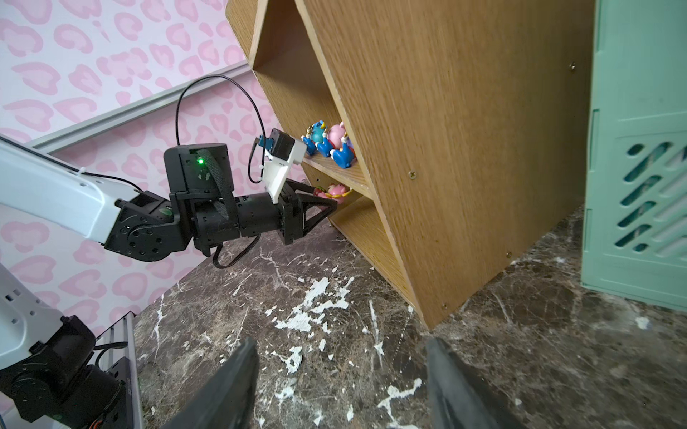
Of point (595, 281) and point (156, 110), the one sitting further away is point (156, 110).
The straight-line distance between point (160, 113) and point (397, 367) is 31.4 inches.
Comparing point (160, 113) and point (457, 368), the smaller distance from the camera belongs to point (457, 368).
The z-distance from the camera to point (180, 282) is 25.6 inches.
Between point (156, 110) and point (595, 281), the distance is 34.8 inches.
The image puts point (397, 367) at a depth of 9.8 inches.
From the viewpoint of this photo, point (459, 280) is 10.2 inches away.
